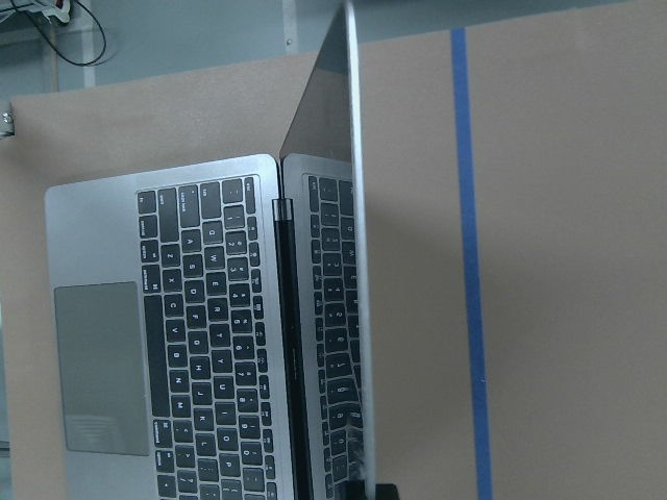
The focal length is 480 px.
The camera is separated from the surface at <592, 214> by 0.330 metres.
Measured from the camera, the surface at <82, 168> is 0.415 metres away.
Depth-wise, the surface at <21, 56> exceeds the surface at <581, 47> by 1.094 metres.
